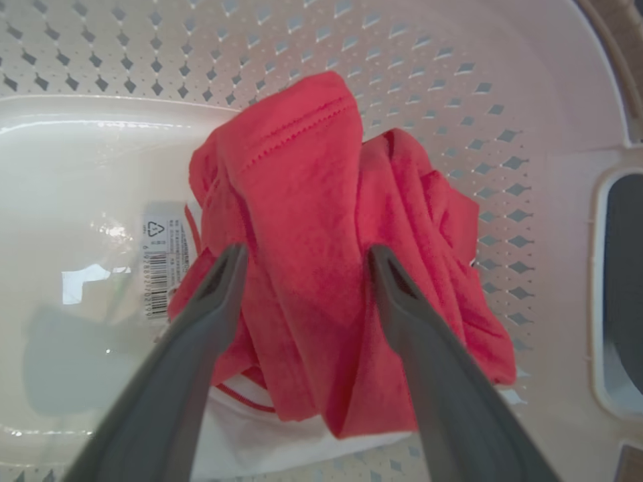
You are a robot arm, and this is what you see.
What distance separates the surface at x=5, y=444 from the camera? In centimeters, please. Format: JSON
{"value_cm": 16.0}
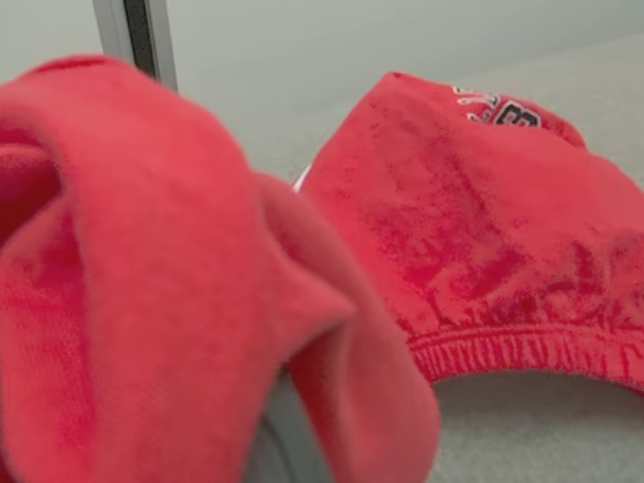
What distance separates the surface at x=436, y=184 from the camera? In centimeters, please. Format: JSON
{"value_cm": 28.5}
